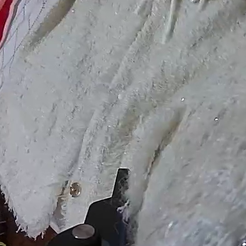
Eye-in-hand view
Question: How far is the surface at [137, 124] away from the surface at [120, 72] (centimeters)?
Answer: ~5.5 cm

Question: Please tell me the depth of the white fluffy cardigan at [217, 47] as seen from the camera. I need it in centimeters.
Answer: ~18.7 cm

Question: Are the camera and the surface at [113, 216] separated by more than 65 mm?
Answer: Yes

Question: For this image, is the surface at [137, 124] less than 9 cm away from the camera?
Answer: No

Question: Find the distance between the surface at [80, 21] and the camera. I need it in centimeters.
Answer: ~32.3 cm

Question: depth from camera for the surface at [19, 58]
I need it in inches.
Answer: ~17.7 in

